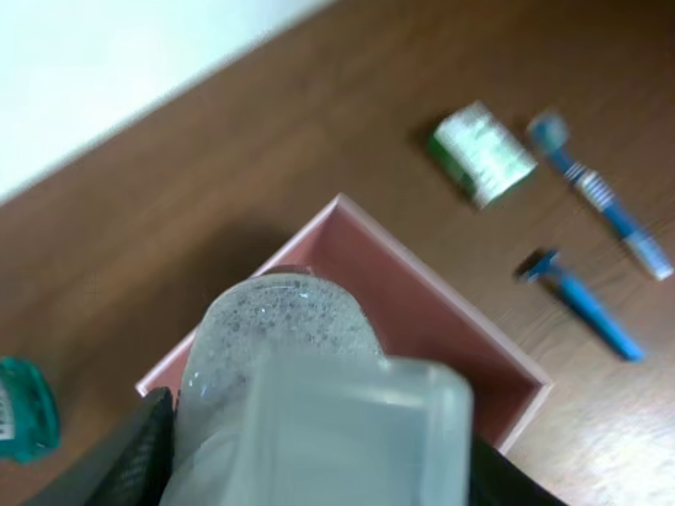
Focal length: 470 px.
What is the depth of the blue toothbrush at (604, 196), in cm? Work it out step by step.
Actual size ≈ 19.1 cm
Edge pixels: (537, 118), (671, 274)
Apparent size = √((671 − 537)² + (274 − 118)²) = 206 px
Distance = focal length × actual size ÷ apparent size = 470 × 19.1 ÷ 206 = 43.6 cm
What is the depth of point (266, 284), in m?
0.10
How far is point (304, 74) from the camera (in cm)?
50.2
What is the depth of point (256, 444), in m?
0.07
